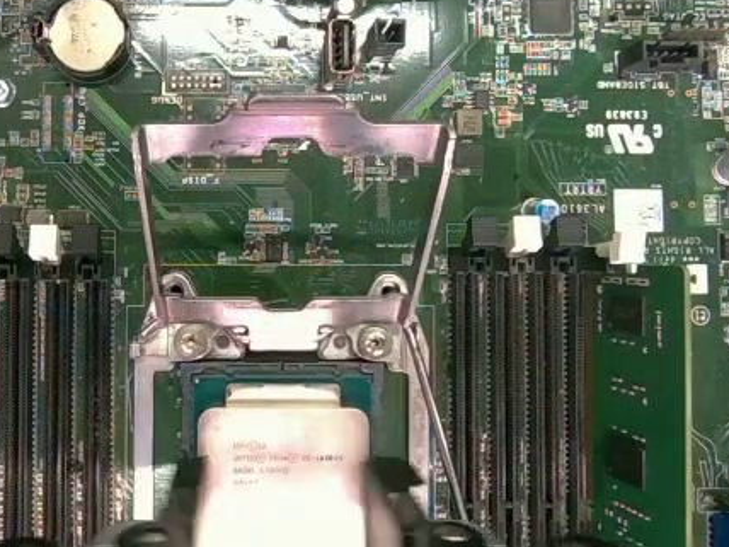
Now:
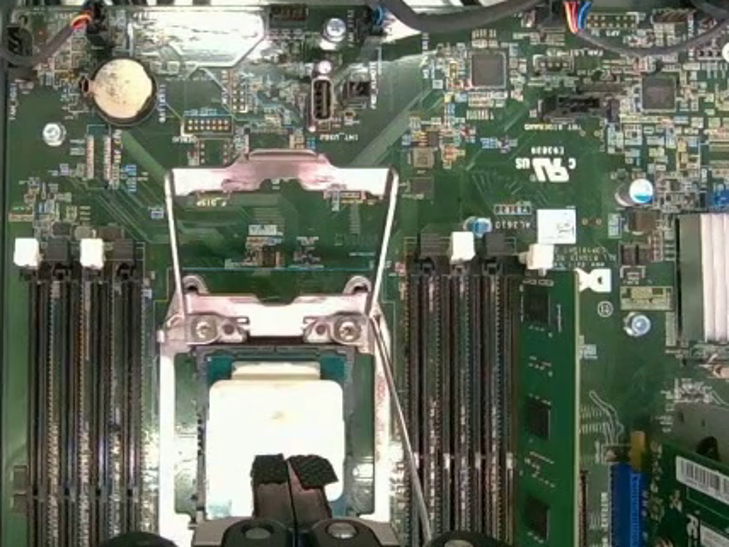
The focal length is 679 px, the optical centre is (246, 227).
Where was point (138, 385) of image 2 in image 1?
[107, 413]
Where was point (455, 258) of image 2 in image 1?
[517, 249]
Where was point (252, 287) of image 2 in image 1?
[253, 287]
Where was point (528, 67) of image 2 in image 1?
[602, 9]
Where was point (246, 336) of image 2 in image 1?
[244, 350]
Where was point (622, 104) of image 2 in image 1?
[721, 56]
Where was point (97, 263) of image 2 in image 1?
[51, 255]
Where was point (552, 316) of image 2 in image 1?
[648, 325]
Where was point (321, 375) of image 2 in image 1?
[341, 401]
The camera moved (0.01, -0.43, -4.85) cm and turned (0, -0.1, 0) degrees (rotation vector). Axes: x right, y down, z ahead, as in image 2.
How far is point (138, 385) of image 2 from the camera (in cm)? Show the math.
In image 1: (107, 413)
Lens distortion: small
Corrected for the turn = (107, 413) rotated by (0, 0.1, 0) degrees = (108, 413)
Parallax in x = 108 − 138 = -30 px
Pixels from centre = 108 − 246 = -138 px
Depth = (focal length × move right − pixels from centre × move ahead) / parallax = (679 × 0.01 − (-138) × (-4.85)) / (-30) = (6.79 − 669.3) / (-30) = -662.51 / (-30) = 22.1 cm
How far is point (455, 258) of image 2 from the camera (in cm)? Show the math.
In image 1: (517, 249)
Lens distortion: small
Corrected for the turn = (517, 249) rotated by (0, 0.1, 0) degrees = (518, 249)
Parallax in x = 518 − 455 = 63 px
Pixels from centre = 518 − 246 = 272 px
Depth = (focal length × move right − pixels from centre × move ahead) / parallax = (679 × 0.01 − 272 × (-4.85)) / 63 = (6.79 − (-1319.2)) / 63 = 1325.99 / 63 = 21.0 cm
